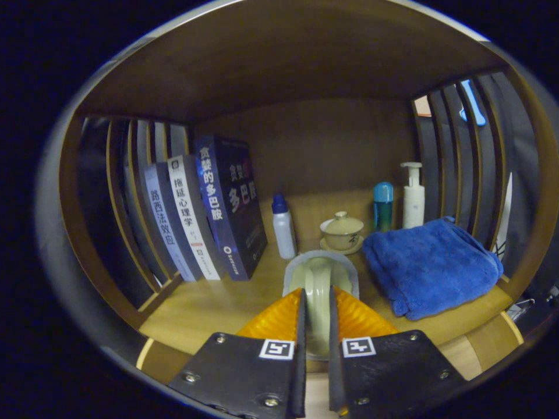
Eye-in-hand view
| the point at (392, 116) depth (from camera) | 0.34 m. |
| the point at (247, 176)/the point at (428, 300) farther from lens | The point at (247, 176). |
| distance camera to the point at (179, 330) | 0.18 m. |
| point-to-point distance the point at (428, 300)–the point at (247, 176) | 0.37 m. |
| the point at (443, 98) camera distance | 0.19 m. |
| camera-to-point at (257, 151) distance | 0.40 m. |
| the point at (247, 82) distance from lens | 0.26 m. |
